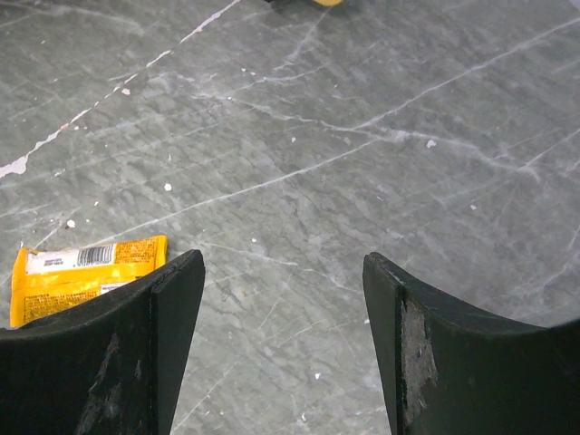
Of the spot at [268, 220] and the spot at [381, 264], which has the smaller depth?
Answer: spot at [381, 264]
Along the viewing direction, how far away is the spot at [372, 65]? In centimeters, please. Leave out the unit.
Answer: 38.0
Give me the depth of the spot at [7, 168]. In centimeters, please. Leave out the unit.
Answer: 33.9
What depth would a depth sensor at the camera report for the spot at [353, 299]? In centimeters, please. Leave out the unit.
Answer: 33.0
